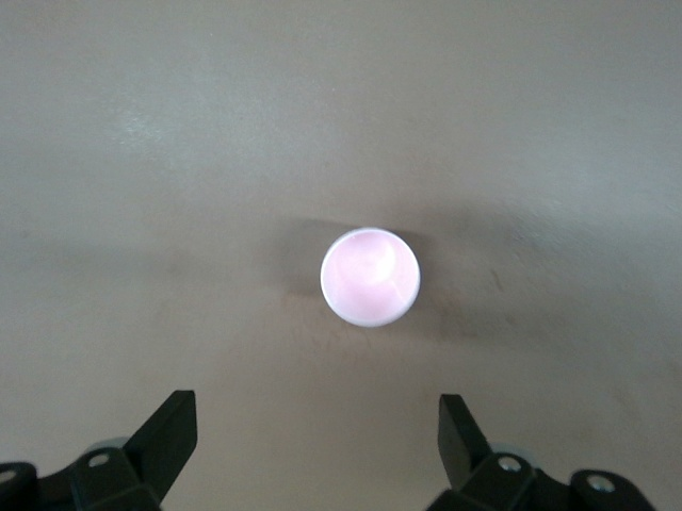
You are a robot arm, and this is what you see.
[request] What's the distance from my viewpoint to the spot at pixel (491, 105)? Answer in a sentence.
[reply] Measured from the camera, the spot at pixel (491, 105) is 372 mm away.
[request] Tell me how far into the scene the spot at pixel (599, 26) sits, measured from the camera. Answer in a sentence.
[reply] Measured from the camera, the spot at pixel (599, 26) is 357 mm away.
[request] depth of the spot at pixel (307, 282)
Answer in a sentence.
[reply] The distance between the lens and the spot at pixel (307, 282) is 409 mm.
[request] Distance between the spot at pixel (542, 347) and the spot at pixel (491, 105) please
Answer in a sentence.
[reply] The real-world distance between the spot at pixel (542, 347) and the spot at pixel (491, 105) is approximately 243 mm.
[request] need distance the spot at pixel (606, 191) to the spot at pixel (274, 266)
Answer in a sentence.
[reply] From the spot at pixel (606, 191) to the spot at pixel (274, 266) it is 324 mm.
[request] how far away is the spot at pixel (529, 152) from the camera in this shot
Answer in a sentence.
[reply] The estimated depth of the spot at pixel (529, 152) from the camera is 380 mm.
